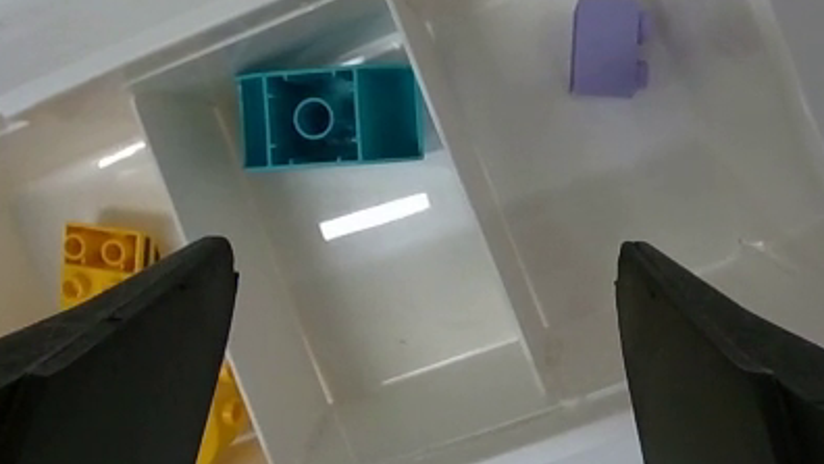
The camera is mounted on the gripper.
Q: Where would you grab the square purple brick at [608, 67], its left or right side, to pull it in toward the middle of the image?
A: left
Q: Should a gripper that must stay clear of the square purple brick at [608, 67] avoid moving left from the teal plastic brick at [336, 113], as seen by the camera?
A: no
